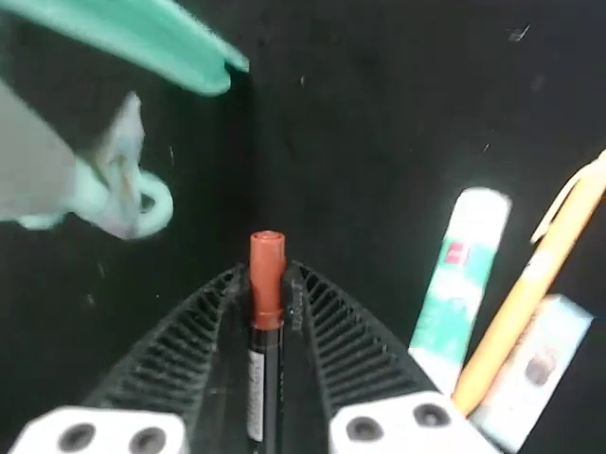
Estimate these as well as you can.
depth reading for the spot at column 80, row 356	17 centimeters
depth reading for the spot at column 525, row 82	20 centimeters
depth reading for the spot at column 504, row 73	20 centimeters
